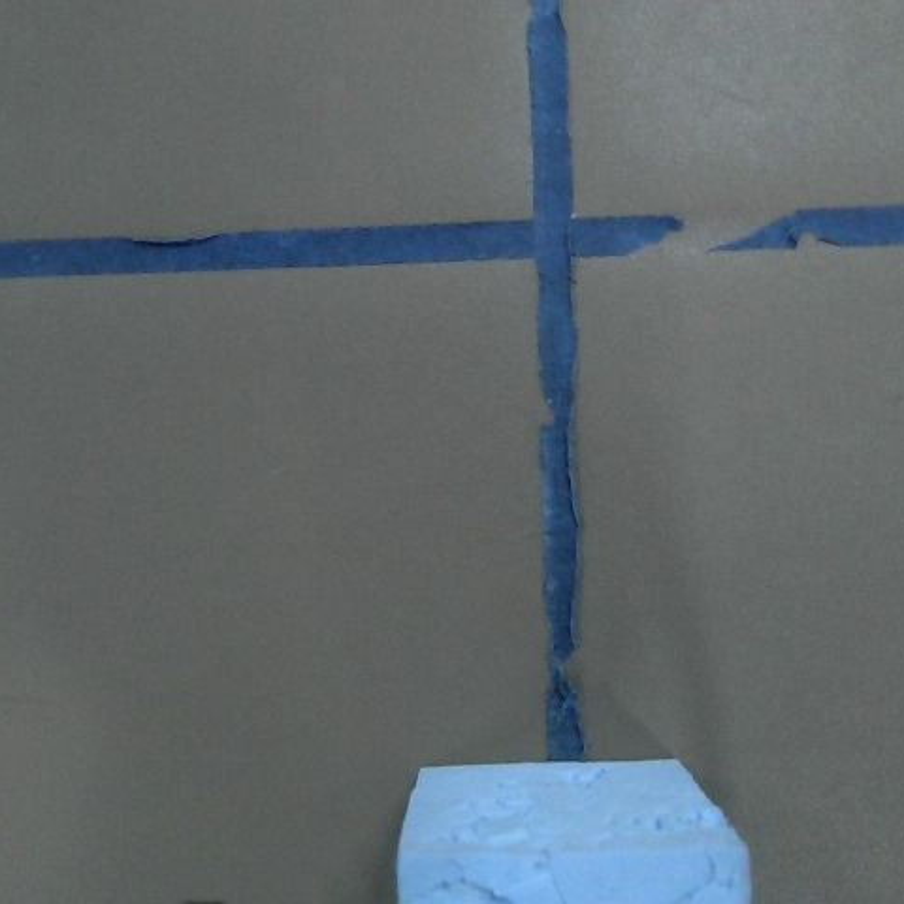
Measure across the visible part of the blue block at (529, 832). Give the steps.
Real span ≈ 6.1 cm
Endpoints: (402, 832), (735, 832)
Span in the image = 735 - 402 = 333 px
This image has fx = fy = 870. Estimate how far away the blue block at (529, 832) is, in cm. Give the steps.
Depth = focal length · real span / span in the image = 870 · 6.1 / 333 = 15.9 cm
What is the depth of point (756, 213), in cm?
21.6
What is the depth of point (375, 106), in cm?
22.4
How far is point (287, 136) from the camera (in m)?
0.225
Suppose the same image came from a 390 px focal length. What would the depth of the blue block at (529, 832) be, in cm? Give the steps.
Depth = focal length · real span / span in the image = 390 · 6.1 / 333 = 7.1 cm
